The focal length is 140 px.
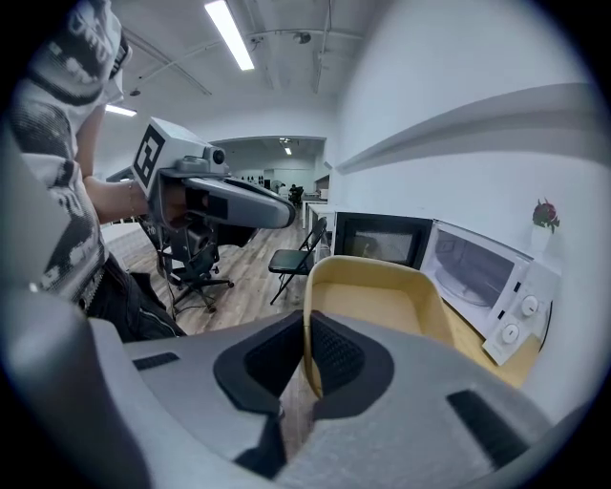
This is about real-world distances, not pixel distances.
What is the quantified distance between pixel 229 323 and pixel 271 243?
6.208 feet

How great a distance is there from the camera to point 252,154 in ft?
14.887

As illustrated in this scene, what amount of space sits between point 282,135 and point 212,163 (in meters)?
3.494

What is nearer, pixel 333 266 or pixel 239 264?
pixel 333 266

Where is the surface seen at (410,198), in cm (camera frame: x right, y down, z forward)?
(80.3, -33.0, 94.9)

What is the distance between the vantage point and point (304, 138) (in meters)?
2.993

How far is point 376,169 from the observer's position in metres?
1.469

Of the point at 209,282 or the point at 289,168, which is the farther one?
the point at 289,168

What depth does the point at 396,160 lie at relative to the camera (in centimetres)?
107.9

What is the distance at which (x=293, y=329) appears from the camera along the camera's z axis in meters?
0.091

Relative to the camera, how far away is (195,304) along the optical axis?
118.0 centimetres

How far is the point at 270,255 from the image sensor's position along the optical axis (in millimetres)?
2316

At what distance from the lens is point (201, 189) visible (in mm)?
119

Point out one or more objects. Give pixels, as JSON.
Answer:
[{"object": "tray", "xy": [382, 296]}]

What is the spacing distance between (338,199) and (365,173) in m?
1.359

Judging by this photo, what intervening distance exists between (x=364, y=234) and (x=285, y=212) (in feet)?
1.288

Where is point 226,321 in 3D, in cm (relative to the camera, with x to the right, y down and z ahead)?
(-70.2, 70.6, 107.9)

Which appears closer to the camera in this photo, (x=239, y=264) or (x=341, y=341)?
(x=341, y=341)
